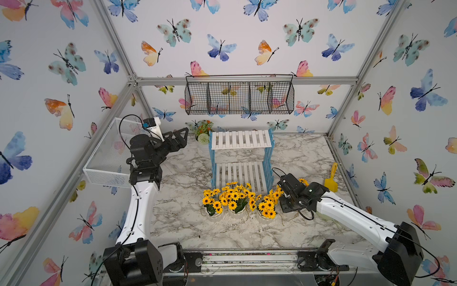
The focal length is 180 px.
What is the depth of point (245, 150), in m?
1.149
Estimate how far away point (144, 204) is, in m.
0.473
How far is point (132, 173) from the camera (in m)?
0.566
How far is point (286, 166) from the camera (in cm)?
107.1
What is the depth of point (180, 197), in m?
0.946
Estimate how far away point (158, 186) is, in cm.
56.3
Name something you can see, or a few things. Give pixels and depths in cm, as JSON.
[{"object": "blue white slatted shelf", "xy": [245, 157], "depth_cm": 111.4}, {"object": "red green flower pot", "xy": [201, 136], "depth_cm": 99.3}]
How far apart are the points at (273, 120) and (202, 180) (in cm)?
60.4
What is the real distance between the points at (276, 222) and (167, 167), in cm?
68.1
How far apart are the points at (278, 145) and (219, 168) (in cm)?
42.6
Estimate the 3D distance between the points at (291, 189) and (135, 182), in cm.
50.4
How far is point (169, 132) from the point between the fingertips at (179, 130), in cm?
4.7
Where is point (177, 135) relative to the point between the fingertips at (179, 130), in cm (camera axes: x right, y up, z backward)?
2.2, -2.9, 9.1
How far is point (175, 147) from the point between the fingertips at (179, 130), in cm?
10.9
